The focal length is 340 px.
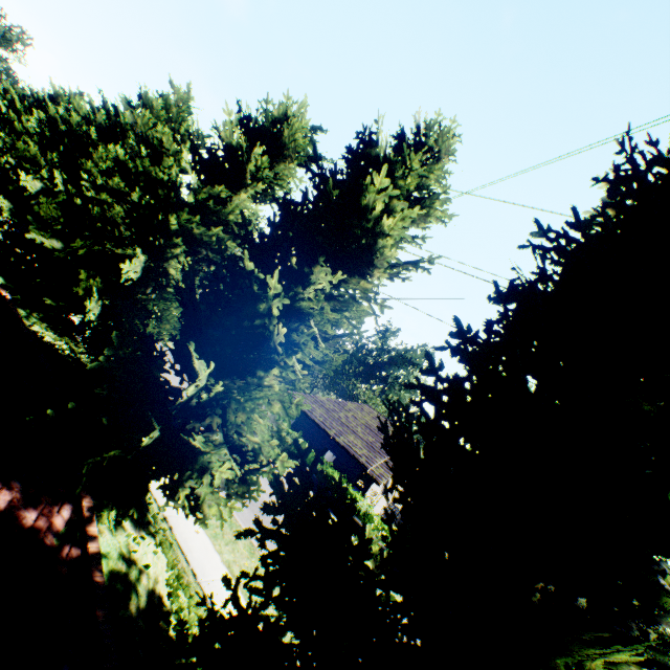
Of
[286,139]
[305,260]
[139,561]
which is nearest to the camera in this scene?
[139,561]

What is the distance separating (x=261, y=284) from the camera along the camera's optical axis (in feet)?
23.4

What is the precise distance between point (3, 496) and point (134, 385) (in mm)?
2004

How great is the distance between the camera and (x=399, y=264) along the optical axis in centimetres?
798

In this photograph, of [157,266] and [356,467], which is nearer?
[157,266]

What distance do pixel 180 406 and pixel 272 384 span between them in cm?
162

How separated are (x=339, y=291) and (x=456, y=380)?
4.07 meters

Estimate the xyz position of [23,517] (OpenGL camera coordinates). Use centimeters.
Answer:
(-384, -225, -413)

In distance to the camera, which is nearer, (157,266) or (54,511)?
(54,511)

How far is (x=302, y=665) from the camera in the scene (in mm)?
3400

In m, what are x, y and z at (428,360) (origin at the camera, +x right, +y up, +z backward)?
(1.41, -0.39, -5.04)

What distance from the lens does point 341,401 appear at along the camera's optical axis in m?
31.9

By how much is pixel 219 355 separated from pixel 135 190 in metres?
11.2

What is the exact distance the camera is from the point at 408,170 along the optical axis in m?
7.25

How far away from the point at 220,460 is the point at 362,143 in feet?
22.8

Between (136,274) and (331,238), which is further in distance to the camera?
(136,274)

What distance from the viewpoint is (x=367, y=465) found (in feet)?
81.2

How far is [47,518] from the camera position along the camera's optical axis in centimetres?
437

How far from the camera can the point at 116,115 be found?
55.9ft

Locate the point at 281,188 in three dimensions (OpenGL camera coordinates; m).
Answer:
(-1.84, 4.98, -11.42)

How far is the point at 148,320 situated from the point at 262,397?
551 centimetres

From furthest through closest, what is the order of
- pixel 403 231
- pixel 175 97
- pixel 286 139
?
pixel 175 97
pixel 286 139
pixel 403 231

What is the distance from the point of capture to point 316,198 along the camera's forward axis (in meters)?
7.09
